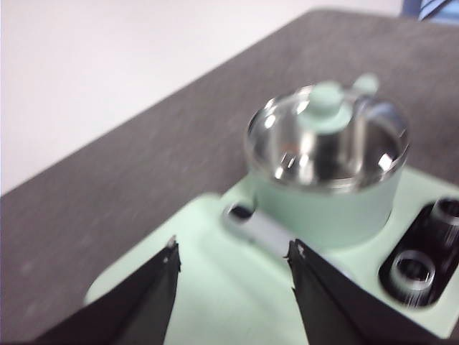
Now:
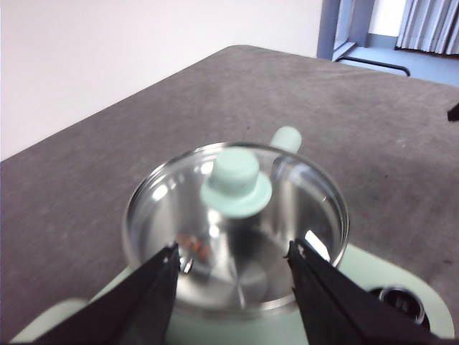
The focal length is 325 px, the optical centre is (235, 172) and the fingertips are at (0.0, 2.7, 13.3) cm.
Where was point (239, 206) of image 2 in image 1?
[326, 124]
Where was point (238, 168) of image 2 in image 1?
[327, 98]
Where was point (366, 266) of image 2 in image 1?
[426, 187]
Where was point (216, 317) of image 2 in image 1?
[307, 190]
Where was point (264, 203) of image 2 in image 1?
[344, 123]
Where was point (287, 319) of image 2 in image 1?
[354, 199]
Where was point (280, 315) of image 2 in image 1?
[349, 194]
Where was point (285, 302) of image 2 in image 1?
[354, 183]
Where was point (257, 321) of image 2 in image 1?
[333, 196]
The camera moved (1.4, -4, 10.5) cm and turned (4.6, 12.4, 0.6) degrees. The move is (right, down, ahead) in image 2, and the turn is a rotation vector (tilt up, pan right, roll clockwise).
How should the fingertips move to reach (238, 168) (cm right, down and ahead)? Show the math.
Match in image 1: (327, 98)
Lens distortion: small
Without the rotation = (327, 98) rotated by (-4.6, -12.4, -0.6) degrees = (253, 127)
Parallax in y = 127 - 168 = -41 px
Pixels from centre = 127 - 172 = -45 px
Depth = (focal length * move down - pixels from centre * move ahead) / parallax = (325 * (-4) - (-45) * 10.5) / (-41) = (-1300 - (-472.5)) / (-41) = -827.5 / (-41) = 20.2 cm
Right of the camera = (x - centre x) * depth / focal length = (238 - 235) * 20.2 / 325 = 0.2 cm
Down from the camera = (y - centre y) * depth / focal length = (168 - 172) * 20.2 / 325 = -0.2 cm
Offset = (right, down, depth) - fingertips = (0.2, -0.2, 20.2) - (0.0, 2.7, 13.3) = (0.2, -2.9, 6.9) cm
Would closing now pinch that exact spot? no
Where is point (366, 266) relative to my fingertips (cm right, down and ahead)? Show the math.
Match in image 1: (426, 187)
Lens distortion: small
Without the rotation = (426, 187) rotated by (-4.6, -12.4, -0.6) degrees = (342, 209)
Parallax in y = 209 - 266 = -57 px
Pixels from centre = 209 - 172 = 37 px
Depth = (focal length * move down - pixels from centre * move ahead) / parallax = (325 * (-4) - 37 * 10.5) / (-57) = (-1300 - 388.5) / (-57) = -1688.5 / (-57) = 29.6 cm
Right of the camera ~ 11.9 cm
Down from the camera ~ 8.4 cm
Offset = (right, down, depth) - fingertips = (11.9, 8.4, 29.6) - (0.0, 2.7, 13.3) = (11.9, 5.7, 16.3) cm
Would closing now pinch that exact spot? no
